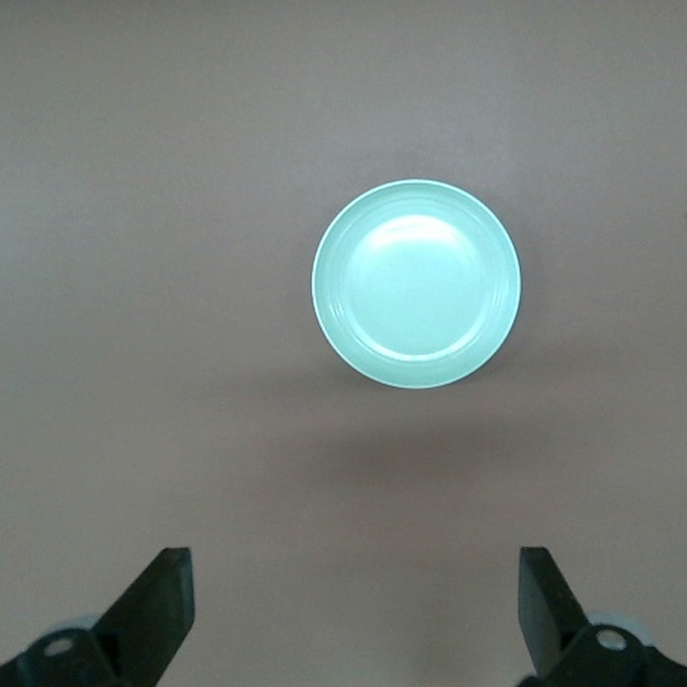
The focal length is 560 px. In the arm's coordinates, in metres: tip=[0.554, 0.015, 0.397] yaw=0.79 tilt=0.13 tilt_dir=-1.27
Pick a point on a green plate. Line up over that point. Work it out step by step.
Green plate: at (414, 275)
Where the gripper would land: (407, 330)
Gap right in the image: about 0.008 m
Gap up in the image: about 0.054 m
Image right, in the arm's axes = (cos(yaw), sin(yaw)) = (cos(0.79), sin(0.79)) = (0.704, 0.710)
Image up, in the arm's axes = (-sin(yaw), cos(yaw)) = (-0.710, 0.704)
Move = gap right * image right + gap up * image up = 0.008 * (0.704, 0.710) + 0.054 * (-0.710, 0.704) = (-0.033, 0.044) m
Target = tip + move = (0.554, 0.015) + (-0.033, 0.044) = (0.521, 0.059) m
Distance to move = sqrt((-0.033)^2 + 0.044^2) = 0.055 m
Lined up before moving (within 0.02 m)? 0.055 >= 0.02, so no
